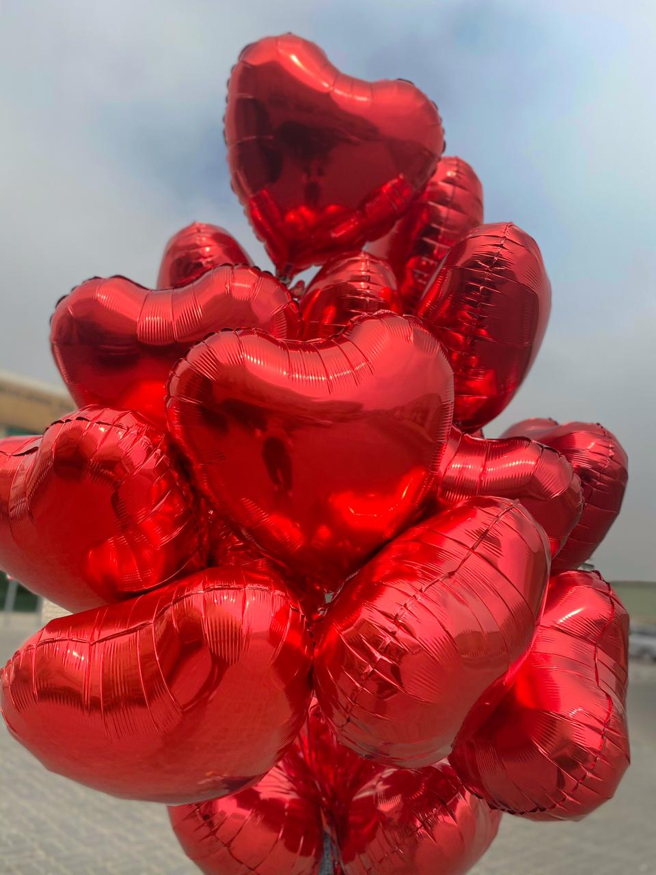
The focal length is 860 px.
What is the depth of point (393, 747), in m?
1.06
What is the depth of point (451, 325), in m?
1.36
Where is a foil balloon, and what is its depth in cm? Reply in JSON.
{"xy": [306, 422], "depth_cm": 109.6}
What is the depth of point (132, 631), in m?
1.06
